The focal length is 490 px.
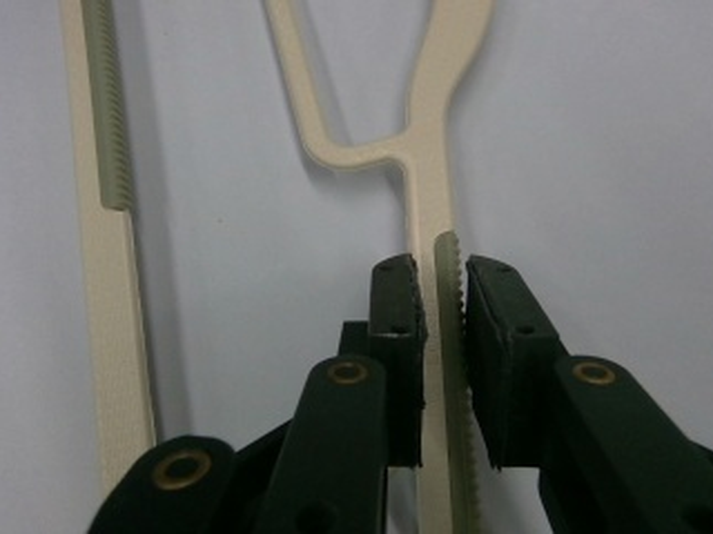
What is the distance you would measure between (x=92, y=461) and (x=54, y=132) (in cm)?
8.5

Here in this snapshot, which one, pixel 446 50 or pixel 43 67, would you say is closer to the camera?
pixel 446 50

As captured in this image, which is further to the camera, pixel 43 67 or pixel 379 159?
pixel 43 67

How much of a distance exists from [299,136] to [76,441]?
85 millimetres

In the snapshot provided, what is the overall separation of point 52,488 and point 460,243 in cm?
10.0

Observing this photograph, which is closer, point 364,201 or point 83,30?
point 364,201

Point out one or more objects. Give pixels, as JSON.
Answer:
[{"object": "hanger", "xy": [428, 167]}]

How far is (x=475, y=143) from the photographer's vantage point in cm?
12.8

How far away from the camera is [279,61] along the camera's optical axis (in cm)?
13.9

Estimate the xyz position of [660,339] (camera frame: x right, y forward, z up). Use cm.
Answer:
(7.3, 11.0, -1.7)

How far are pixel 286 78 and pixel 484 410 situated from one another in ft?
0.339

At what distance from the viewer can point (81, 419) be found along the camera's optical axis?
10.3cm

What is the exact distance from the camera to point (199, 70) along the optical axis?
0.456 ft

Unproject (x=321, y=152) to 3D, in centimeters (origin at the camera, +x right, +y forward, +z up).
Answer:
(-0.8, 11.4, 2.7)

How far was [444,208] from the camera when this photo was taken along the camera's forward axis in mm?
99

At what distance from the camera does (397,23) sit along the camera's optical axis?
0.465 ft

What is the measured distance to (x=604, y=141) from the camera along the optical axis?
127 millimetres

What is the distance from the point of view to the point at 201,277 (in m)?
0.119
